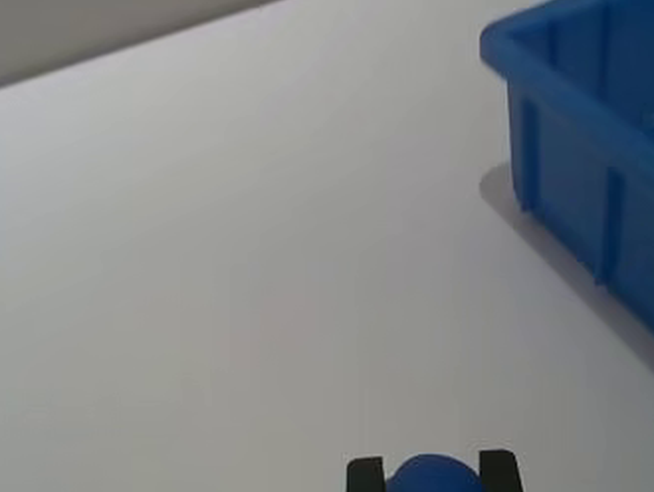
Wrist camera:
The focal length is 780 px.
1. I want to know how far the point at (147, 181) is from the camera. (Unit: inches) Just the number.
13.2
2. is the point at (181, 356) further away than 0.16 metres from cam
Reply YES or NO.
YES
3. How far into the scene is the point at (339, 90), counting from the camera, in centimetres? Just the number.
36.9
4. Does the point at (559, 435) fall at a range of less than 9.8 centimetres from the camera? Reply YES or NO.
NO
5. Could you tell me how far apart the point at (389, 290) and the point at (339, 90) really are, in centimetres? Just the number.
13.3
